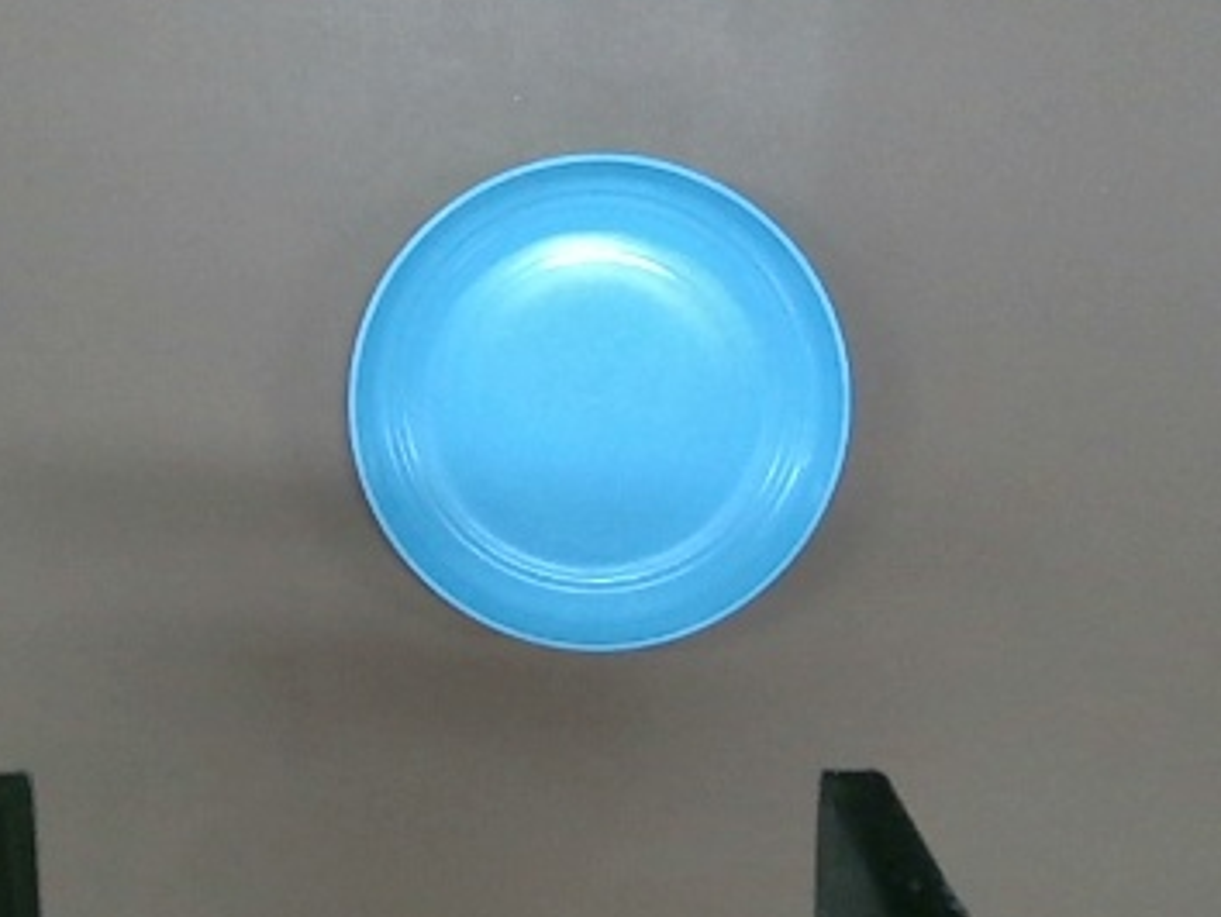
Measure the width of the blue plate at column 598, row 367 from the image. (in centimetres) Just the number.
19.7

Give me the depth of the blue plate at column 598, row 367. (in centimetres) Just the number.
54.4

